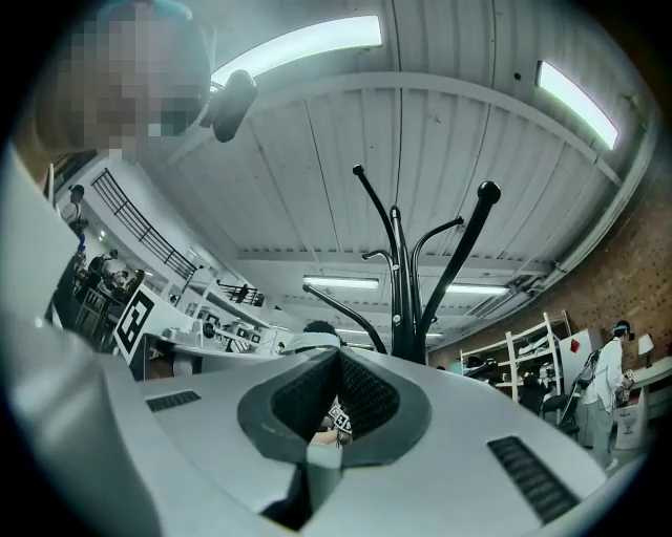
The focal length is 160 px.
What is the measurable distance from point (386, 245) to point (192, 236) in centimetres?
337.0

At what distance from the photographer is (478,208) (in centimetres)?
11.0

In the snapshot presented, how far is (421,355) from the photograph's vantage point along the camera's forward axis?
17.1cm

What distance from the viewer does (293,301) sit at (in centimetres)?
381.4

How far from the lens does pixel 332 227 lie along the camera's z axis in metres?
2.02

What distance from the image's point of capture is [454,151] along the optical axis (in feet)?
3.30

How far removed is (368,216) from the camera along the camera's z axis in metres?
1.80

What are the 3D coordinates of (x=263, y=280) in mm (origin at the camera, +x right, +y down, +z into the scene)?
(-1683, 278, 3335)

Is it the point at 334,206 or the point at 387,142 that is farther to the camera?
the point at 334,206

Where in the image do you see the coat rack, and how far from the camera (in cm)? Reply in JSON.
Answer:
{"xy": [404, 305], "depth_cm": 23.0}

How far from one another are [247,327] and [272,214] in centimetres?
203.3

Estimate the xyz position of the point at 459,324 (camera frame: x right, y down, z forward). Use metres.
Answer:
(3.560, 1.669, 3.874)

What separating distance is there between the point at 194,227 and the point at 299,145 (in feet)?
7.90

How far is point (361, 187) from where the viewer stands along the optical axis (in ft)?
4.95

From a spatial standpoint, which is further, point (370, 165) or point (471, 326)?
point (471, 326)

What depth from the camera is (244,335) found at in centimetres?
244.2

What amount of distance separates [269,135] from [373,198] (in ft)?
5.12

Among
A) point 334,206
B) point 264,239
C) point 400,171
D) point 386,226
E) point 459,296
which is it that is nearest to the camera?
point 386,226
